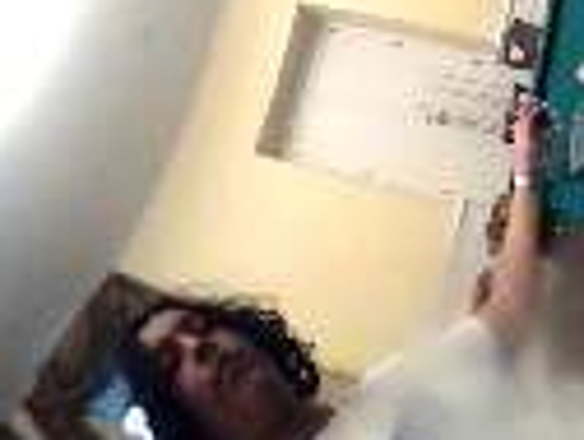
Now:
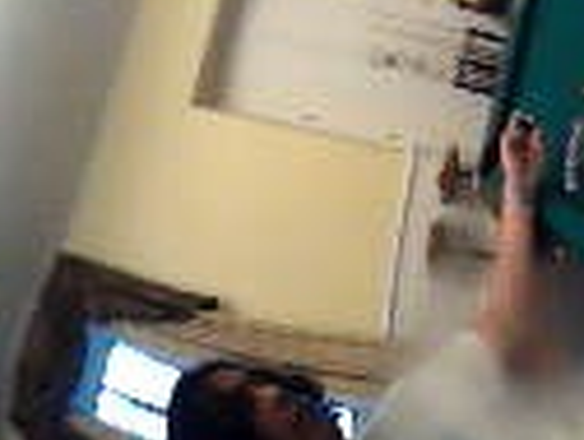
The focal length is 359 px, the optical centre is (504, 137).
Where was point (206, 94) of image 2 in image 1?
[271, 145]
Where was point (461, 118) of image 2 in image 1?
[504, 171]
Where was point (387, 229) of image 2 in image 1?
[434, 278]
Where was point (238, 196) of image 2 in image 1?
[292, 239]
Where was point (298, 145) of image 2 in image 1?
[353, 195]
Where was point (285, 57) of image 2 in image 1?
[343, 114]
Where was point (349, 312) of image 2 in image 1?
[392, 359]
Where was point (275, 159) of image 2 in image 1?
[330, 207]
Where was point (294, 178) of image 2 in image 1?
[346, 225]
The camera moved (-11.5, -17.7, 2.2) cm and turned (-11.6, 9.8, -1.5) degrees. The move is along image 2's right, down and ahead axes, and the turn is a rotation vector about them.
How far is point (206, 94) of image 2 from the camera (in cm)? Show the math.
Match in image 1: (271, 145)
Lens distortion: too large to triangulate
Depth: about 248.9 cm
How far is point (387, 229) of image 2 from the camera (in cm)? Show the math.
Match in image 1: (434, 278)
Lens distortion: too large to triangulate
Depth: about 273.0 cm
